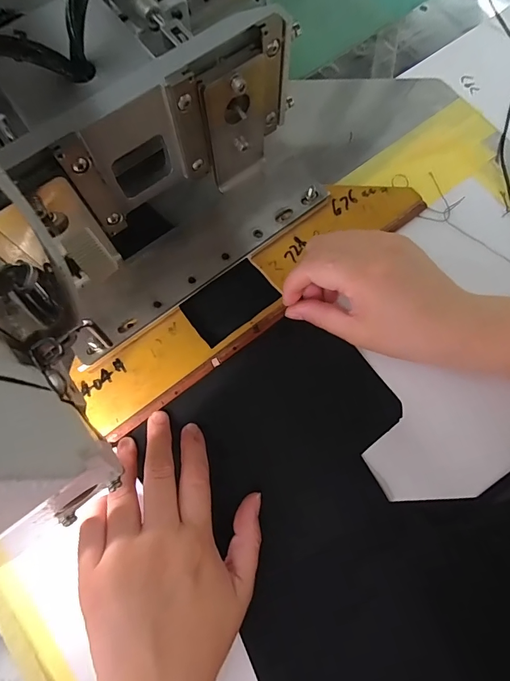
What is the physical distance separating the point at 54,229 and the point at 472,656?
35.4 centimetres

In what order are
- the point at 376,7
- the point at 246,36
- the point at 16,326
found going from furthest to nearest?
the point at 376,7, the point at 246,36, the point at 16,326

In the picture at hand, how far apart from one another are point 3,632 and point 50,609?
0.03m

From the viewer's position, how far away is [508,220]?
31.1 centimetres

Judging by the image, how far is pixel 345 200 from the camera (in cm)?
30.8

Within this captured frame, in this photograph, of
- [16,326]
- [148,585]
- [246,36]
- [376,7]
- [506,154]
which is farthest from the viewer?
[376,7]

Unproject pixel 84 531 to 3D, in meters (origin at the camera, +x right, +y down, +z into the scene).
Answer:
(-0.091, 0.102, 0.209)

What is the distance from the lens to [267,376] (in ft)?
0.95

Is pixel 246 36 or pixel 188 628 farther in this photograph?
pixel 246 36

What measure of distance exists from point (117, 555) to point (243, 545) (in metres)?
0.07

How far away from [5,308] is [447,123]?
1.189 ft

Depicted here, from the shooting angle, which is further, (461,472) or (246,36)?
(461,472)

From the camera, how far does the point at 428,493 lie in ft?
0.86

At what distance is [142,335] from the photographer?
10.99 inches

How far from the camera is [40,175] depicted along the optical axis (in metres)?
0.20

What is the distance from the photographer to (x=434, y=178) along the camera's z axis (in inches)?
12.65

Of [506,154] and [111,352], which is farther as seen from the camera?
[506,154]

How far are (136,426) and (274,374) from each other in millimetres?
103

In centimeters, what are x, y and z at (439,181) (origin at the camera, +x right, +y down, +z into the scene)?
(15.1, -13.1, 32.0)

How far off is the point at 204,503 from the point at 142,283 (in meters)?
0.16

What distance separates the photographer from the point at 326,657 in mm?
244

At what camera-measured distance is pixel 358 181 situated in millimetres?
317

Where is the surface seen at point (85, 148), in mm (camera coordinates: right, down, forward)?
(-91, -103, 210)
